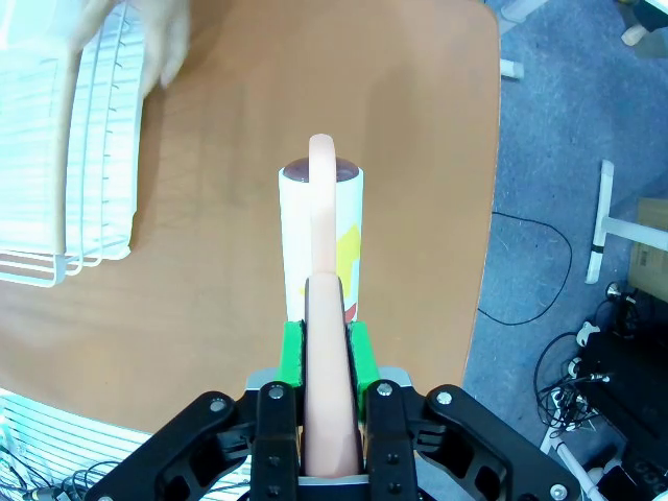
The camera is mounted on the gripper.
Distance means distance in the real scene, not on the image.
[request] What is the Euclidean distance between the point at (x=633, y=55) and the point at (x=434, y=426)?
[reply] 68.3 inches
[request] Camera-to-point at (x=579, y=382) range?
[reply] 48.8 inches
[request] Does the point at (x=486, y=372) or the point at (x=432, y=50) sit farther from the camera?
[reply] The point at (x=486, y=372)
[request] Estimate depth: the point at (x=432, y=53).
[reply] 14.5 inches
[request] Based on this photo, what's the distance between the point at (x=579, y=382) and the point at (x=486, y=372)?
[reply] 17.3 inches
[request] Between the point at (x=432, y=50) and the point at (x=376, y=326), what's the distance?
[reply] 12.6 inches
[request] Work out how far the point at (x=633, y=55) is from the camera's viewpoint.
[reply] 40.2 inches
